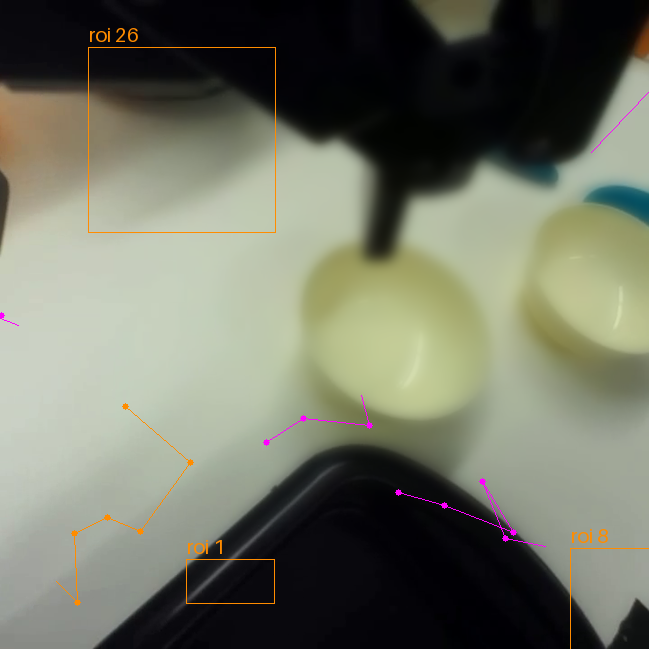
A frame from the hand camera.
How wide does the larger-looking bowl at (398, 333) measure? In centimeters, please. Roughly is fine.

8 cm

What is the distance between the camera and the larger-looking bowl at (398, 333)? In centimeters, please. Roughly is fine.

30 cm

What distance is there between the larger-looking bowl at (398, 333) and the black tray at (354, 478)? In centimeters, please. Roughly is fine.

9 cm

